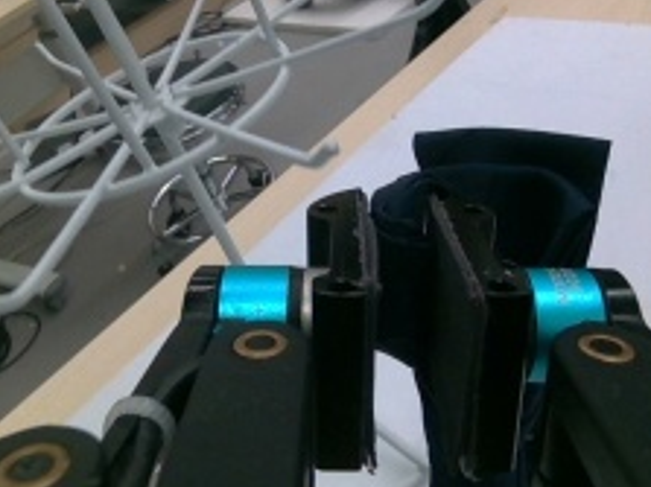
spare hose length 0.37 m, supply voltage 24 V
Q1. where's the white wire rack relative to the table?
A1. The white wire rack is next to the table, on its left side.

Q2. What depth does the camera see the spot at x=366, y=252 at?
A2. 8.9 cm

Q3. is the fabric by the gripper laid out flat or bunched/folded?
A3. bunched and folded

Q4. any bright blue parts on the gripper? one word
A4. Yes

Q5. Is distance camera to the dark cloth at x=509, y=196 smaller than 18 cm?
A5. Yes

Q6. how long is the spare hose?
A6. The spare hose is 0.37 m long.

